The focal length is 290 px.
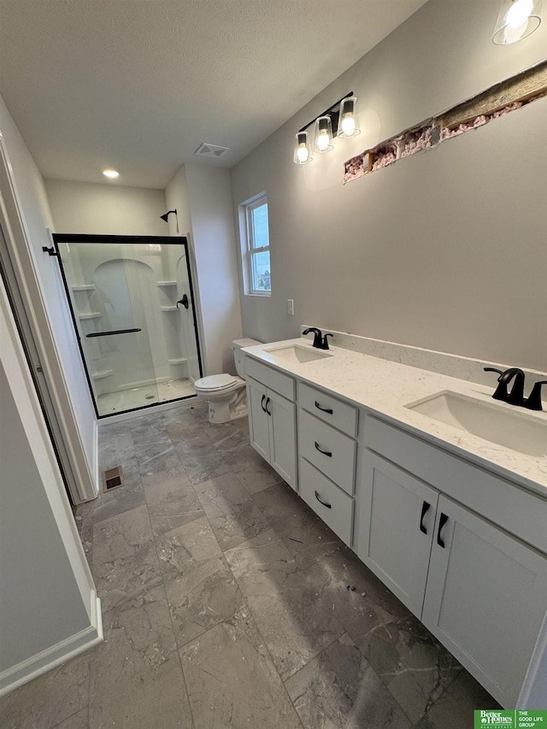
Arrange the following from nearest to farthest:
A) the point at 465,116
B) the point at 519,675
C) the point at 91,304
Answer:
the point at 519,675, the point at 465,116, the point at 91,304

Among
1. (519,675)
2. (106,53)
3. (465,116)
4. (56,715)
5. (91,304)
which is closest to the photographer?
(519,675)

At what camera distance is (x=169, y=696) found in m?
0.97

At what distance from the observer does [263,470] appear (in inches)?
82.5

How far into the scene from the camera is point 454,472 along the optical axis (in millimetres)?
848

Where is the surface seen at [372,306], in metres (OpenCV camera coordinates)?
(0.58, -0.34, 1.71)

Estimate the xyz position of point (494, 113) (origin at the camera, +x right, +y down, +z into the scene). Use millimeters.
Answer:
(826, -939, 1079)

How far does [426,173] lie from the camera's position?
1.32 metres

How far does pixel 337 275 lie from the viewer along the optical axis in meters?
1.90

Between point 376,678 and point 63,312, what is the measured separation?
293 centimetres

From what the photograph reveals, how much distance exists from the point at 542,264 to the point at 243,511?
182cm

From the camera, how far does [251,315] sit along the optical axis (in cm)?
305

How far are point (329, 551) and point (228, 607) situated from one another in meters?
0.54

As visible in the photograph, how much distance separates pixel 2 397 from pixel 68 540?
0.60 metres

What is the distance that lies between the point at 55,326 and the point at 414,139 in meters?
2.23

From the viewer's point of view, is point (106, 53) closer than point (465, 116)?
No

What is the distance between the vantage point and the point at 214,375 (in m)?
2.94

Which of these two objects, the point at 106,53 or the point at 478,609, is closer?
the point at 478,609

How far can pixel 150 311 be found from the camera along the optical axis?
139 inches

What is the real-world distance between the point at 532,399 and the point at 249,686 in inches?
54.6

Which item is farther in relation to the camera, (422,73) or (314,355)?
(314,355)

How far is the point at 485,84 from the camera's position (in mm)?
1086

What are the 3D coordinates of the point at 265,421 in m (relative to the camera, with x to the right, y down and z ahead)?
(-0.05, 0.38, 1.91)
